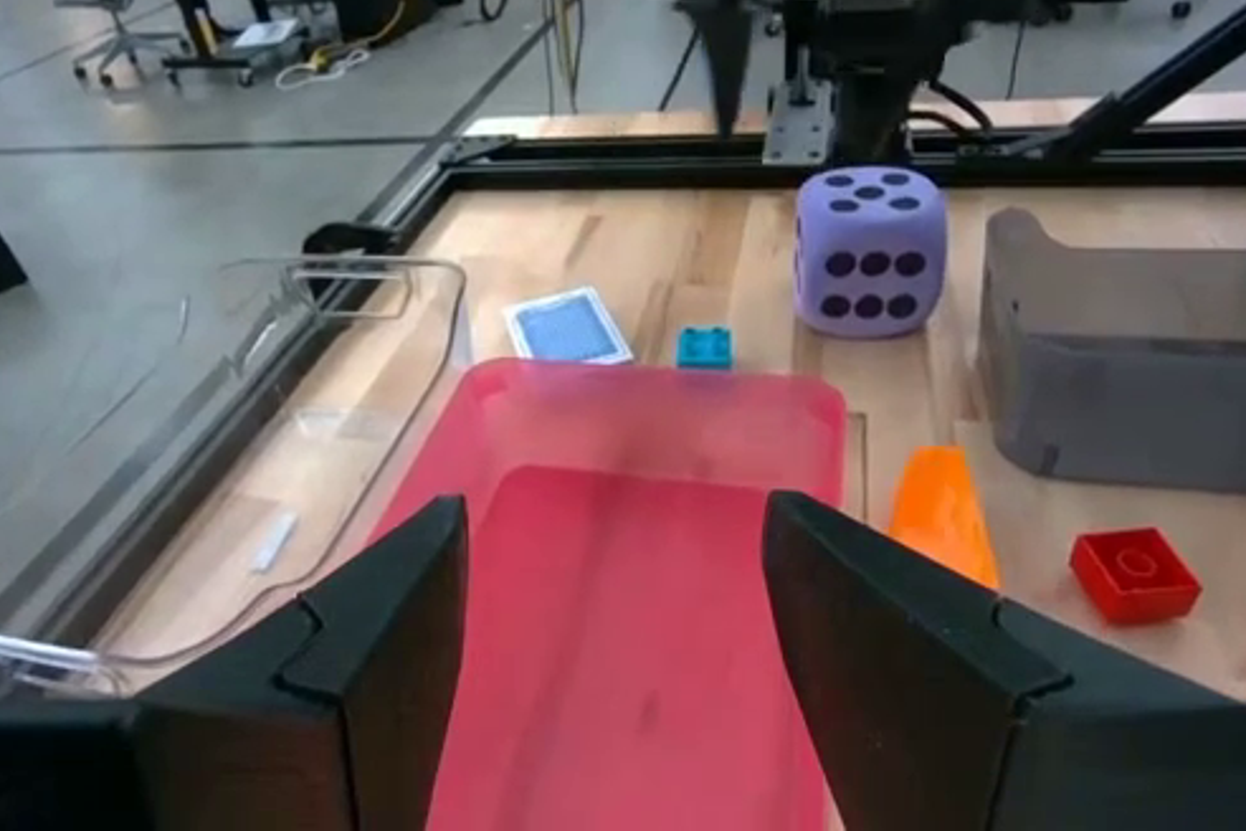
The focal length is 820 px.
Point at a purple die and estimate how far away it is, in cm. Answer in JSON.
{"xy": [869, 259], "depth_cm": 46.0}
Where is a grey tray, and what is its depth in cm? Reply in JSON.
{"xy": [1166, 383], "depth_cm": 34.7}
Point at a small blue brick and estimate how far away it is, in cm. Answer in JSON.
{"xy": [705, 340], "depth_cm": 49.1}
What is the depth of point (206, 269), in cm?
267.0
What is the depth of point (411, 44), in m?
4.279
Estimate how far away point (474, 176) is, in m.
0.752
